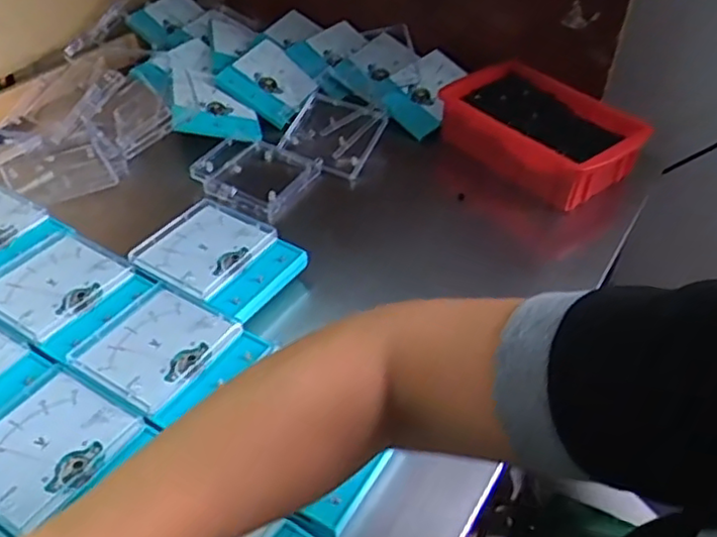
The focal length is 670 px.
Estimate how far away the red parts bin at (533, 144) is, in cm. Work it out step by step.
Edge pixels: (455, 80), (624, 177)
Real size ≈ 21.8 cm
Size in the image = √((624 - 455)² + (177 - 80)²) = 195 px
Depth = focal length × real size / size in the image = 670 × 21.8 / 195 = 74.9 cm
